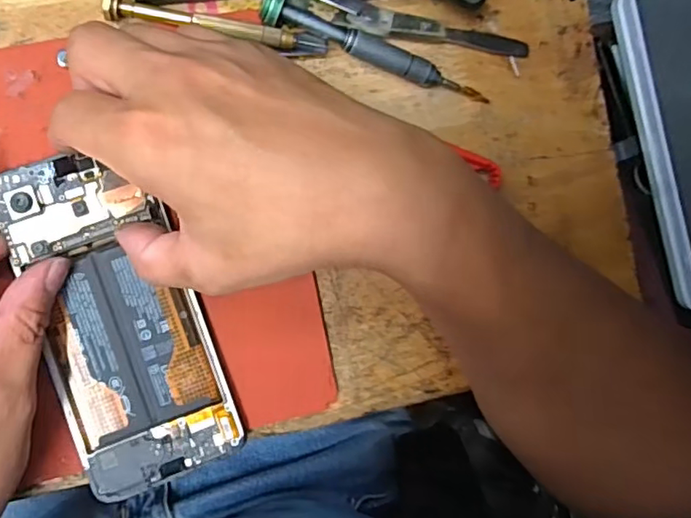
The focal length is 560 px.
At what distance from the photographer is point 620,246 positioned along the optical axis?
0.326 metres

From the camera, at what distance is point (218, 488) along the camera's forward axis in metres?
0.415

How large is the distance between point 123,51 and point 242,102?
0.169 ft

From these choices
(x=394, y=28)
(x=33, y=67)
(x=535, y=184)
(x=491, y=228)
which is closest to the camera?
(x=491, y=228)

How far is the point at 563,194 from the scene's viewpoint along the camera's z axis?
0.320 metres

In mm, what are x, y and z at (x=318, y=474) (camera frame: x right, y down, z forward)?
(-23, 165, 442)

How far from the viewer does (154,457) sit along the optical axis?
259 mm

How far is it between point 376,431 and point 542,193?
0.833 feet

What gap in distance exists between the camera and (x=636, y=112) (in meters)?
0.330

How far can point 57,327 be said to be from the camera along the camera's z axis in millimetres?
248

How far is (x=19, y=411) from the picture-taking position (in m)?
0.215

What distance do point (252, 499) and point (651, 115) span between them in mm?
361

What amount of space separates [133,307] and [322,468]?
24.7 cm

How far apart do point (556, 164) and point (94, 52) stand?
240 millimetres

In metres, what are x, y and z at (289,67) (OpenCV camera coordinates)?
(-0.022, -0.075, 0.216)

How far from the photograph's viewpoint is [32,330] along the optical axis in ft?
0.739

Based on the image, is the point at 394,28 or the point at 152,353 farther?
the point at 394,28

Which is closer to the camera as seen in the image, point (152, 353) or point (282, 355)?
point (152, 353)

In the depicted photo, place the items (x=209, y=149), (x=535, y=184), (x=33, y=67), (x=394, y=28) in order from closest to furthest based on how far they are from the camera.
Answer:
(x=209, y=149), (x=33, y=67), (x=394, y=28), (x=535, y=184)

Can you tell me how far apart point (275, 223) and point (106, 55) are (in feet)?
0.302

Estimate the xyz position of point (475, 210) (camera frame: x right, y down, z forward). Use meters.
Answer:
(0.046, -0.018, 0.209)

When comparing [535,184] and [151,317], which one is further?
[535,184]

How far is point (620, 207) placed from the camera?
1.073ft
